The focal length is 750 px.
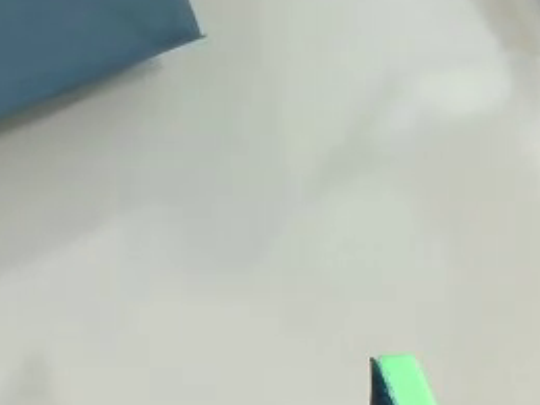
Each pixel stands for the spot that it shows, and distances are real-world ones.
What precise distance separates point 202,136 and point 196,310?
10.5 centimetres

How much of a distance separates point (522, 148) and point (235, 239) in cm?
27.6

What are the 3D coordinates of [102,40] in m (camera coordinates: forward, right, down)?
(0.364, -0.083, -0.081)

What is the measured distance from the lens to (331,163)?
49.4cm

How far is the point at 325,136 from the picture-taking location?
0.497 meters

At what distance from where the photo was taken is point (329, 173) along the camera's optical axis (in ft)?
1.613

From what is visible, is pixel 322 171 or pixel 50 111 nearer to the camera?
pixel 50 111

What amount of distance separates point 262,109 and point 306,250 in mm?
93

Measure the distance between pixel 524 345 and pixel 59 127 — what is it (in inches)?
14.72

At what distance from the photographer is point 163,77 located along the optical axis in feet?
1.470

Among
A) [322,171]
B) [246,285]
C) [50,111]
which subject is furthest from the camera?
[322,171]

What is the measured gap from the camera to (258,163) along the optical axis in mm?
467

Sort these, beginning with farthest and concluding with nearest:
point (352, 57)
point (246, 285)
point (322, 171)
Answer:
point (352, 57), point (322, 171), point (246, 285)

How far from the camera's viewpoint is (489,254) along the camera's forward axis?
54.7cm

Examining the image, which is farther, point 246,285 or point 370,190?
point 370,190

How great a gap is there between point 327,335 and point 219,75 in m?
0.175

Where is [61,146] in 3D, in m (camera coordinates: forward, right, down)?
(0.408, -0.116, -0.031)

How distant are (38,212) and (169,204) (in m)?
0.077

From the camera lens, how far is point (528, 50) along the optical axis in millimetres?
626

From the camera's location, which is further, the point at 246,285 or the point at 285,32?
the point at 285,32

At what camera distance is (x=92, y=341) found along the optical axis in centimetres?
39.4

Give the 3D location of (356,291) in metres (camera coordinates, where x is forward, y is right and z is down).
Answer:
(0.483, 0.056, 0.057)

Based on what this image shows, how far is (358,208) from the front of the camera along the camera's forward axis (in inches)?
19.58
